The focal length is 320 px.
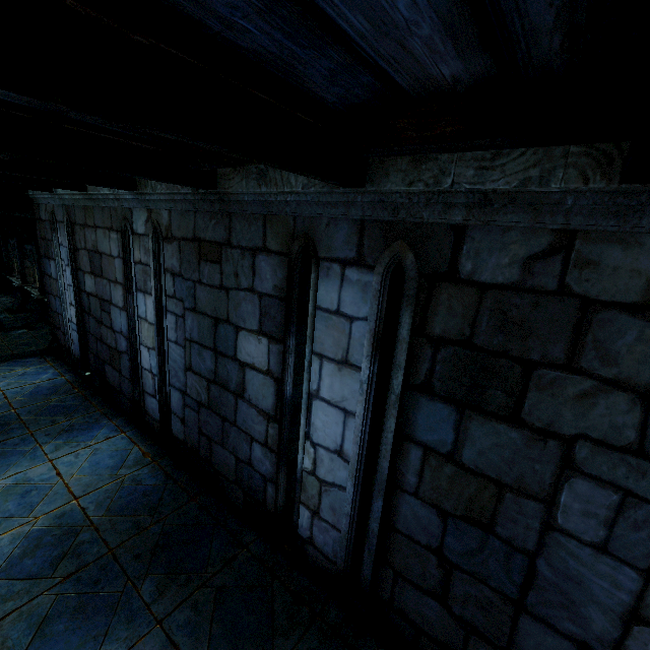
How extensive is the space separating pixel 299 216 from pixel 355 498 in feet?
9.17

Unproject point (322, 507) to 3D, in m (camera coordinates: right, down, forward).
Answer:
(-0.03, 1.97, 3.51)

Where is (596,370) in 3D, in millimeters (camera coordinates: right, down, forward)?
(1588, 264, 1899)

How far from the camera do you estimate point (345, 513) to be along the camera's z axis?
329cm

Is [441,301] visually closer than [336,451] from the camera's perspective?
Yes

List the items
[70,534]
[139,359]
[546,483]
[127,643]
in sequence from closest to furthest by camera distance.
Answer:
[546,483] → [127,643] → [70,534] → [139,359]

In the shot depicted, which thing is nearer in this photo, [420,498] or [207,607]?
[420,498]

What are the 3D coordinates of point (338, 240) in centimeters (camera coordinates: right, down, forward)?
(12, -74, 284)

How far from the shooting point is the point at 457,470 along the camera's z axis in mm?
2518

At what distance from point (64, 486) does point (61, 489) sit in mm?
42

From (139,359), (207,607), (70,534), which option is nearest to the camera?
(207,607)

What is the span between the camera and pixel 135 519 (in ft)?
13.8

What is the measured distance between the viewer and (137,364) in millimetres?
5949

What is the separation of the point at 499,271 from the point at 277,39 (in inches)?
69.1

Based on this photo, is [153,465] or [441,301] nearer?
[441,301]

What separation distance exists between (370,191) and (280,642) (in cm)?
413

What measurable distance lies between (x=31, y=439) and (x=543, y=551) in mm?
7261

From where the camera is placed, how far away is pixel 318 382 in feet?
10.6

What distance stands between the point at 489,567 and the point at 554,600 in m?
0.41

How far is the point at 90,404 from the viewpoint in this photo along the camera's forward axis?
6.66m

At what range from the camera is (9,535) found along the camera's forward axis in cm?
386

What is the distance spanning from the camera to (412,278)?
247 cm

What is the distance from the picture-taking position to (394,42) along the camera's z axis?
43.7 inches
